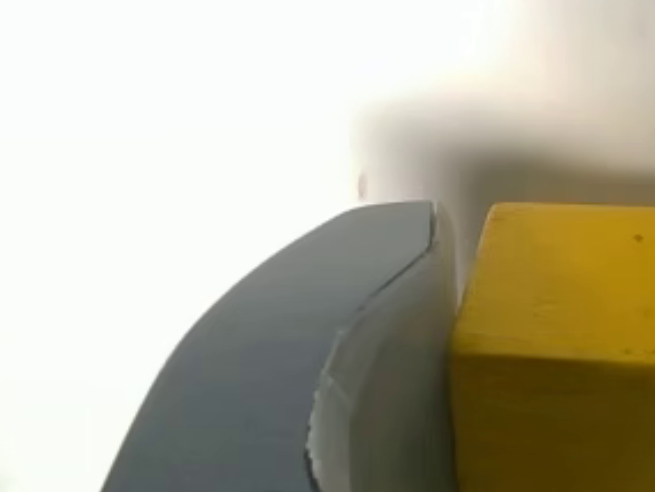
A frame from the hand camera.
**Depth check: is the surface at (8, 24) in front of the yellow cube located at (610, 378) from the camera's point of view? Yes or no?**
No

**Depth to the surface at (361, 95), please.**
17.1 cm

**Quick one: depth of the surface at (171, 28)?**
17.4 cm

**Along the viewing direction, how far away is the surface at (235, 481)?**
7.7 cm

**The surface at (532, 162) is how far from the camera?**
16.8 cm

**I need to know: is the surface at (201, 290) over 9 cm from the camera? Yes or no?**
Yes

